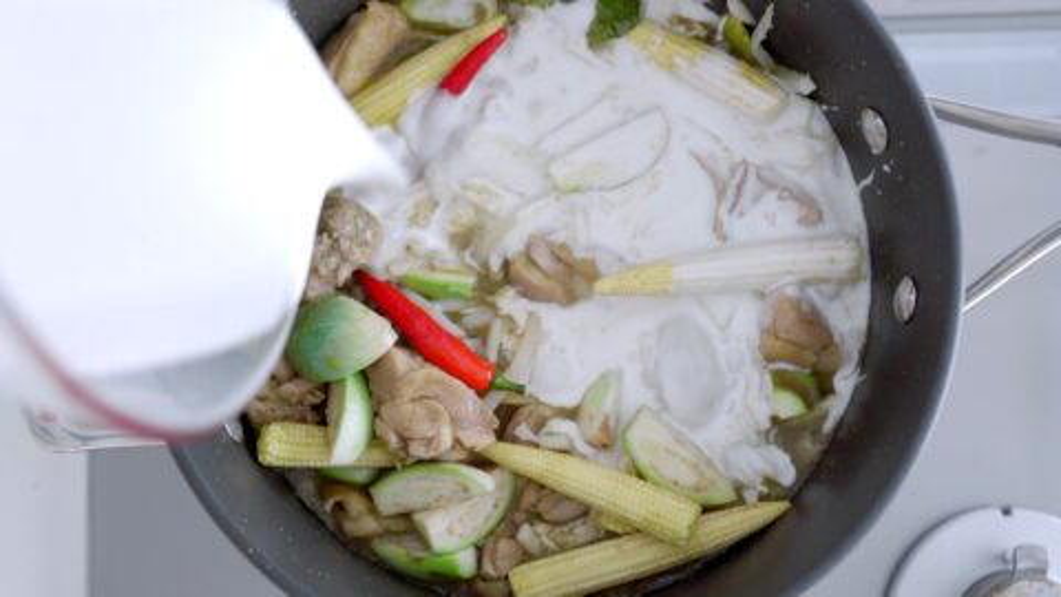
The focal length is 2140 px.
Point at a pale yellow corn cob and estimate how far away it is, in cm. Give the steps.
Pixel: (743, 268)
Endpoints: (593, 286), (863, 255)
Span in pixels = √((863 - 593)² + (286 - 255)²) = 272 px
True span ≈ 9.4 cm
Distance from the camera = focal length · true span / span in pixels = 2140 · 9.4 / 272 = 74.0 cm
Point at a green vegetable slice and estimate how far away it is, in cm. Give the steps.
Pixel: (429, 487)
Endpoints: (372, 496), (491, 478)
Span in pixels = √((491 - 372)² + (496 - 478)²) = 120 px
True span ≈ 4.1 cm
Distance from the camera = focal length · true span / span in pixels = 2140 · 4.1 / 120 = 73.1 cm
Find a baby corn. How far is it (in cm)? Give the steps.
Pixel: (602, 489)
Endpoints: (487, 447), (692, 522)
Span in pixels = √((692 - 487)² + (522 - 447)²) = 218 px
True span ≈ 7.3 cm
Distance from the camera = focal length · true span / span in pixels = 2140 · 7.3 / 218 = 71.7 cm
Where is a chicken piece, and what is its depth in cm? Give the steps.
Pixel: (427, 410)
Endpoints: (370, 372), (485, 445)
Span in pixels = √((485 - 370)² + (445 - 372)²) = 136 px
True span ≈ 4.5 cm
Distance from the camera = focal length · true span / span in pixels = 2140 · 4.5 / 136 = 70.8 cm
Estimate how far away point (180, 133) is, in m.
0.556
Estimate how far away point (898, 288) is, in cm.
73.1
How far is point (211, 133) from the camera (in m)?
0.563
